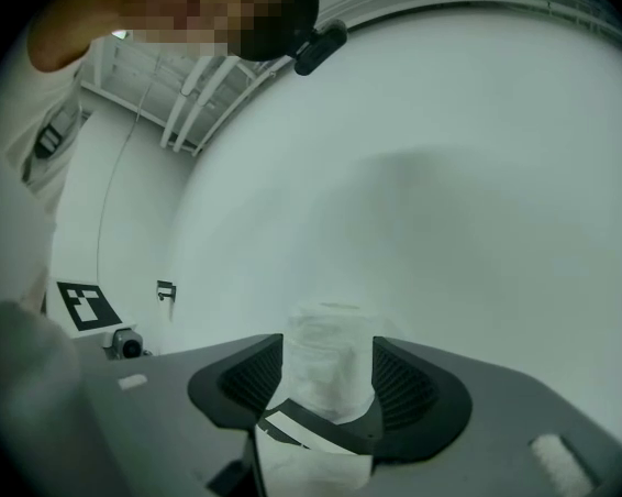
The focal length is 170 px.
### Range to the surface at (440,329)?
14.2 cm

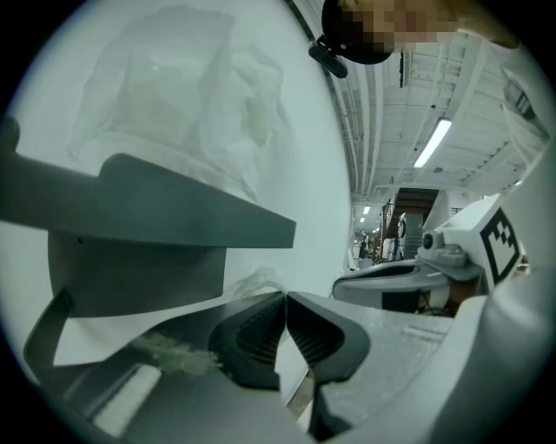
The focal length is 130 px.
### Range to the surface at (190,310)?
13.2 cm

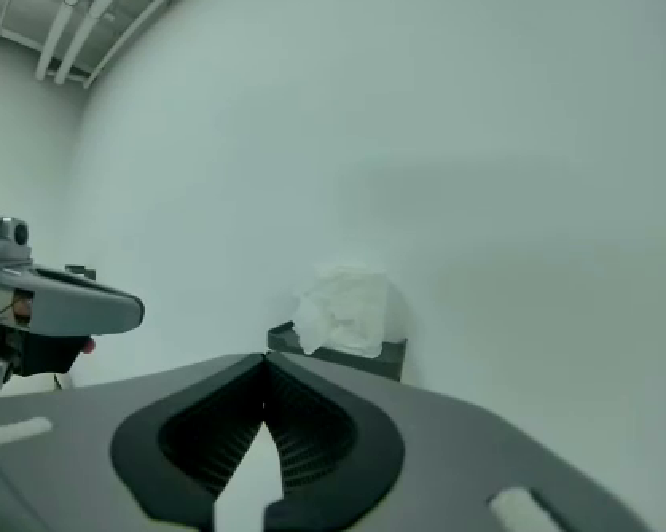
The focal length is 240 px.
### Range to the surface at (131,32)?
73.5 cm

